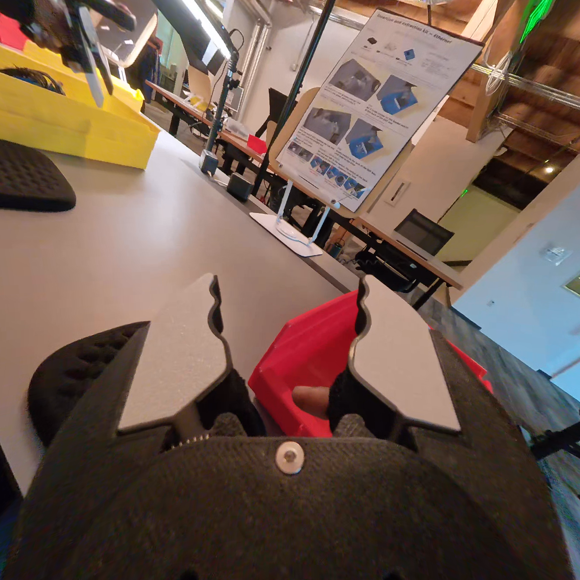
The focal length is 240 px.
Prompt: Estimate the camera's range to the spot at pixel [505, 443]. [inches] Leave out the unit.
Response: 2.2

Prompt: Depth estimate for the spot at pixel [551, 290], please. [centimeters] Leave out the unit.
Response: 351.4

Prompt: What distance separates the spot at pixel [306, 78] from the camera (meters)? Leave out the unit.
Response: 4.651

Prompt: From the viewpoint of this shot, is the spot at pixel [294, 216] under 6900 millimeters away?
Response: yes

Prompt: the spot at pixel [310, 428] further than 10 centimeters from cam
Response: yes

